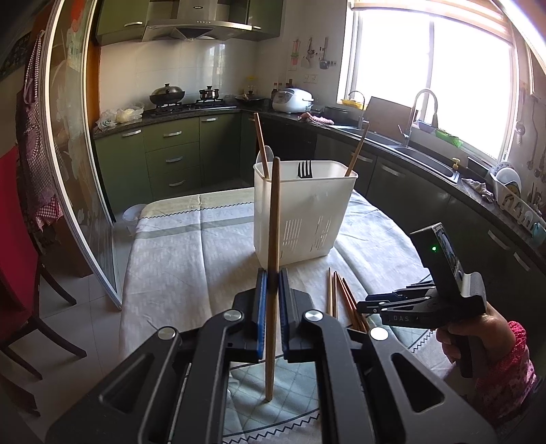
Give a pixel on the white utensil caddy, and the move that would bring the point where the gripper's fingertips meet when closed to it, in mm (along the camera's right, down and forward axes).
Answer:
(300, 218), offset (41, -42, 161)

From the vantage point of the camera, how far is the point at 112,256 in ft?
3.669

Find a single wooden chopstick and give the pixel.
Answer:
[273,239]

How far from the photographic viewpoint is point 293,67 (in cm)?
166.1

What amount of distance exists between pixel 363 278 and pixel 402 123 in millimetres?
1282

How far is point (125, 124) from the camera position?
1.202 m

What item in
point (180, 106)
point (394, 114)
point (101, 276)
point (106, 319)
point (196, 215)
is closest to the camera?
point (196, 215)

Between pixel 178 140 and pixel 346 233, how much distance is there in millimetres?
1556

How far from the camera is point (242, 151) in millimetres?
1869

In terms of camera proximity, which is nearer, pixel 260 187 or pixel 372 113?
pixel 260 187

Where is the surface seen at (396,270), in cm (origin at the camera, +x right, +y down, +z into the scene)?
(24.4, 9.1, 35.1)

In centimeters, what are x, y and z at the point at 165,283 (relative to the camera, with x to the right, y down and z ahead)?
(-16.7, 9.3, 29.2)

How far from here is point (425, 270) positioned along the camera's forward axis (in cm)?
35.2

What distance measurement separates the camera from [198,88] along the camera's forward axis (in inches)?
68.80

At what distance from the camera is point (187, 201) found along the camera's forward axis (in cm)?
48.6

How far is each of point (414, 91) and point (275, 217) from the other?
168.9cm

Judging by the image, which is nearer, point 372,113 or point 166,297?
point 166,297

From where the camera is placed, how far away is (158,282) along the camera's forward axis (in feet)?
0.957

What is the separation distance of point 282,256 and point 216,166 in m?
1.708

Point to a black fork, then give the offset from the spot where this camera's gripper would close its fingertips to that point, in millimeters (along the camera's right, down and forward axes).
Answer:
[305,169], offset (52, -118, 184)
